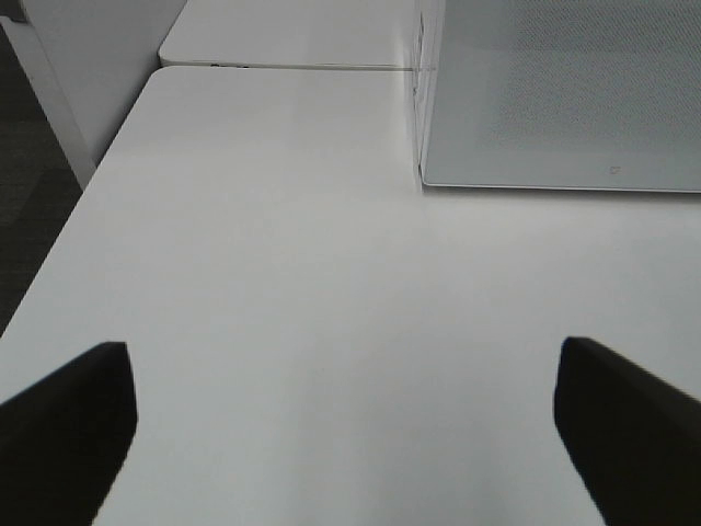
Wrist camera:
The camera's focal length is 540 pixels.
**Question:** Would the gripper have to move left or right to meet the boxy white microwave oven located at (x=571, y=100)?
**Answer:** Right.

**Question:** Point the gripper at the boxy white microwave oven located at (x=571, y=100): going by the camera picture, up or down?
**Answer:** Up.

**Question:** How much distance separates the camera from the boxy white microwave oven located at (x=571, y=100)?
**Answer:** Around 425 mm.

